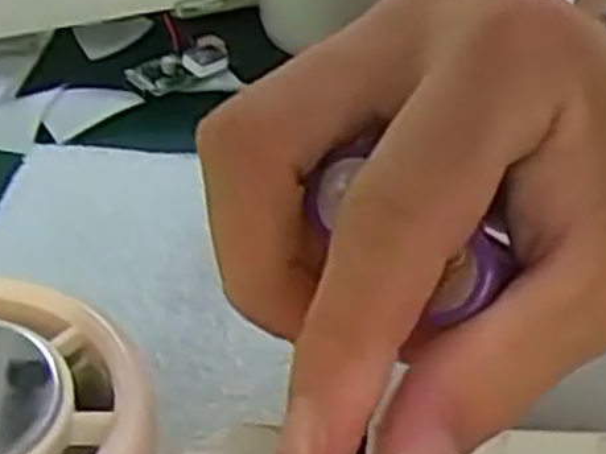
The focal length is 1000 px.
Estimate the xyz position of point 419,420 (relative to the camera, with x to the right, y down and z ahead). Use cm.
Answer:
(1.7, 2.9, 14.9)

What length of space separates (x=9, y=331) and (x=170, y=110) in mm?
169

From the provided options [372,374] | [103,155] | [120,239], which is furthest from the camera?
[103,155]

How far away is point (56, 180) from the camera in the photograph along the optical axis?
28.0 cm

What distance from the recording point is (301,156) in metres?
0.162

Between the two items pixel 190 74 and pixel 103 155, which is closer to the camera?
pixel 103 155

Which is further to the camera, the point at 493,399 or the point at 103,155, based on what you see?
the point at 103,155

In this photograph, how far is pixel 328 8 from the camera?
34.8 centimetres

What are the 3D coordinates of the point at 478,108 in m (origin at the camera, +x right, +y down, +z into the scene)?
(0.027, -0.018, 0.153)

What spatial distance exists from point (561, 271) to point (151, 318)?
0.112m

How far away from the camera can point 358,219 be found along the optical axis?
145 millimetres

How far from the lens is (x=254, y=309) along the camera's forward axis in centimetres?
16.5

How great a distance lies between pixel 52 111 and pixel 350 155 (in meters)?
0.179

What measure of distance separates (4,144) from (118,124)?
0.111 ft

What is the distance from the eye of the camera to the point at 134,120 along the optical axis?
12.51 inches

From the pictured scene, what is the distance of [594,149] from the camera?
15.9cm

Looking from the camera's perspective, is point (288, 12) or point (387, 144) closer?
point (387, 144)

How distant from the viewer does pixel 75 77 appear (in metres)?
0.333

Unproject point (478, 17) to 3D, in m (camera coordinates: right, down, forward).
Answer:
(0.027, -0.032, 0.155)

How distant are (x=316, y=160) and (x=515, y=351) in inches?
1.74

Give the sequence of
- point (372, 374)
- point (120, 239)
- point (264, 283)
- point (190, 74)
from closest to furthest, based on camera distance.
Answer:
1. point (372, 374)
2. point (264, 283)
3. point (120, 239)
4. point (190, 74)

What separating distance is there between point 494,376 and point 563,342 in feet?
0.047

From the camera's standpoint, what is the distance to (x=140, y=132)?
1.016ft
